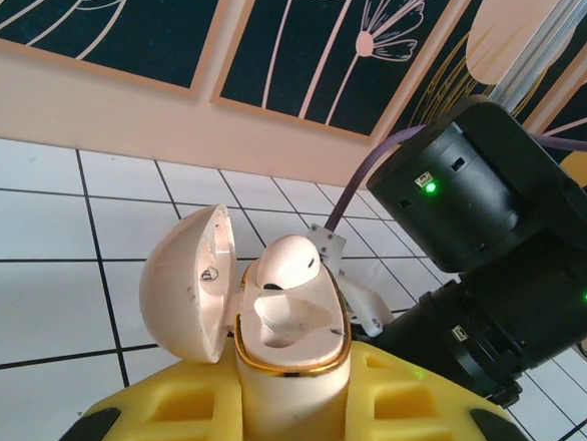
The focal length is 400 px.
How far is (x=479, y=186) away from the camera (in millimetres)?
170

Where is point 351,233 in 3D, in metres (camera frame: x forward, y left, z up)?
(0.640, -0.092, -0.020)

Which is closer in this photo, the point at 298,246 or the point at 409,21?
the point at 298,246

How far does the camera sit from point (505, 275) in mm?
191

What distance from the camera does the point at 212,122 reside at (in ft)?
1.826

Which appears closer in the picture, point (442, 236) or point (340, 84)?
point (442, 236)

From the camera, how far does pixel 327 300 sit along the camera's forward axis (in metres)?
0.083

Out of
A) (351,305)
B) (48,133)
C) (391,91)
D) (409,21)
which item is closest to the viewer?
(351,305)

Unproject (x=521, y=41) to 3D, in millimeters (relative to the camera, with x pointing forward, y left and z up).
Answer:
(757, -431, 338)

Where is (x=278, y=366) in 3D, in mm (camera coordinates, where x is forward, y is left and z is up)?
(65, 2, -24)

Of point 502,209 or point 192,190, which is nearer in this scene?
point 502,209

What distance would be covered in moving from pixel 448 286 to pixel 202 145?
441mm

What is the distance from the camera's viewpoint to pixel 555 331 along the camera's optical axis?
0.585ft

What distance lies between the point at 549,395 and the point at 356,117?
490 mm

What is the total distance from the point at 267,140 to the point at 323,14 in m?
0.195

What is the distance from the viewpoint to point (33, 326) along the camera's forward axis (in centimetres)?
28.6

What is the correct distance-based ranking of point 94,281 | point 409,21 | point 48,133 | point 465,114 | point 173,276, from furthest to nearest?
point 409,21
point 48,133
point 94,281
point 465,114
point 173,276

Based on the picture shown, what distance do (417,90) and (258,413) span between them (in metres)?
0.730

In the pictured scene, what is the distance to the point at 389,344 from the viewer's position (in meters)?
0.213

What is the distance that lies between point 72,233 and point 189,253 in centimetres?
36.4

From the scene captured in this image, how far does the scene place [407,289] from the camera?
0.575m

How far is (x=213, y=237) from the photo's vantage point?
0.291ft

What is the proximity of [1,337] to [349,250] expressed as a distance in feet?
1.424
